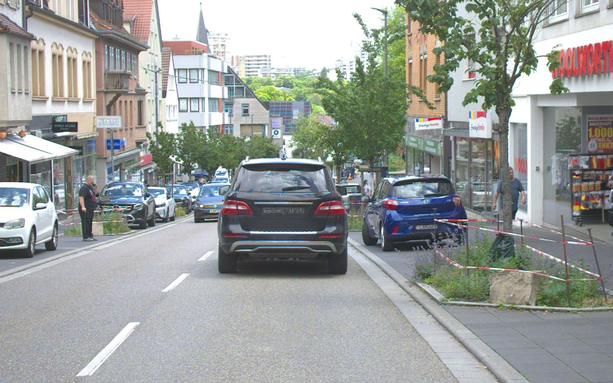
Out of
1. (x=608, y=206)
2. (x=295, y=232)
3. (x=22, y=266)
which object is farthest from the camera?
(x=608, y=206)

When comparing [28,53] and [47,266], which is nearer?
[47,266]

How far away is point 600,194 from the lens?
987 inches

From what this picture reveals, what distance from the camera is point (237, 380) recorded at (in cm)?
852

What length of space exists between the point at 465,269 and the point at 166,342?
571 cm

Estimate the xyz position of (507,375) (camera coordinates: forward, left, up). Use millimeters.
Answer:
(8654, -1484, -1350)

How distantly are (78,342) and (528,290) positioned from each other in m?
4.81

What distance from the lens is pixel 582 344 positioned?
997 cm

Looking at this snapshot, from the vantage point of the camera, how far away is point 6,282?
17.2 meters

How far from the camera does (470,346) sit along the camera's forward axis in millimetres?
10311

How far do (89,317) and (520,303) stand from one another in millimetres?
4581

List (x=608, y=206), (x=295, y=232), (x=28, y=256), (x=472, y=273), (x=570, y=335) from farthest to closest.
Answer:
1. (x=608, y=206)
2. (x=28, y=256)
3. (x=295, y=232)
4. (x=472, y=273)
5. (x=570, y=335)

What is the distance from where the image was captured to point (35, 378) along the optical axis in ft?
28.4

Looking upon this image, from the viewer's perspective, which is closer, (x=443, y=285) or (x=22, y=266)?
(x=443, y=285)

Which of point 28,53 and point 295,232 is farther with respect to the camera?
point 28,53

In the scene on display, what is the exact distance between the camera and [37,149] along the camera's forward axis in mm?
35412

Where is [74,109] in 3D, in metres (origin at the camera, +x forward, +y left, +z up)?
(49.85, 9.90, 3.46)

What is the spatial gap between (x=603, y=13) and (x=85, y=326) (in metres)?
14.9

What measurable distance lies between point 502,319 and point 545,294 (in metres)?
0.84

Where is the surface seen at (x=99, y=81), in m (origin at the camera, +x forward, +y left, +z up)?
(57.34, 10.14, 5.37)

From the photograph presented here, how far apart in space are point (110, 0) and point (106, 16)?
3.92 metres

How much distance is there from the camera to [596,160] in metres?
25.0

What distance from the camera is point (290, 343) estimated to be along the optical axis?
10.3m
